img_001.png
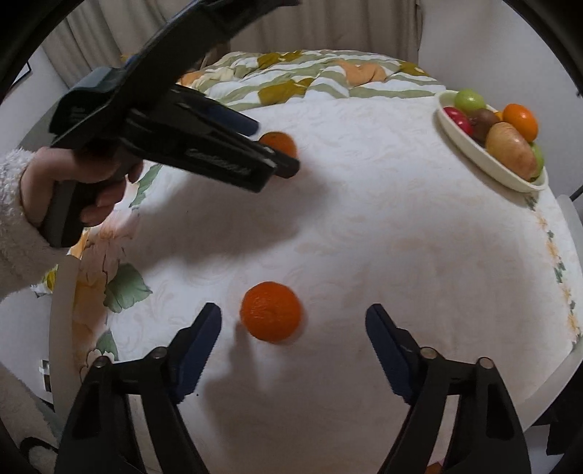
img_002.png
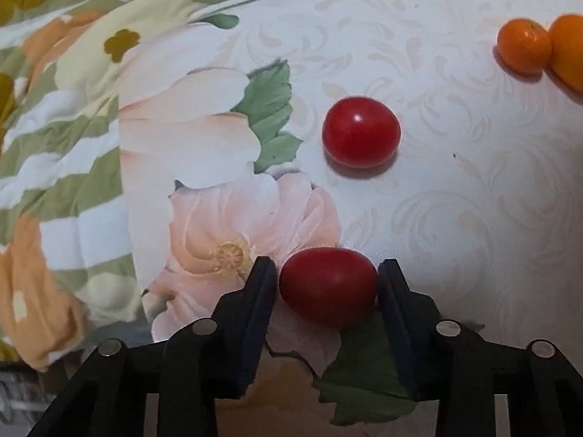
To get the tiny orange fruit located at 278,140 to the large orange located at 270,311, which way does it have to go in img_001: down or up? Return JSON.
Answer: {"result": "down"}
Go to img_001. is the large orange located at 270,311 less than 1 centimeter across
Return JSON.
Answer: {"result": false}
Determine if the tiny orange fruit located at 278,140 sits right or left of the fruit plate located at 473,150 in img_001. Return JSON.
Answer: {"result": "left"}
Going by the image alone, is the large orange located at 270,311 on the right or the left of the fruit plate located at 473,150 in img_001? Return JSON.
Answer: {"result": "left"}
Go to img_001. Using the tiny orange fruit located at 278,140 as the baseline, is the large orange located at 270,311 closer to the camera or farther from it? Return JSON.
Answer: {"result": "closer"}
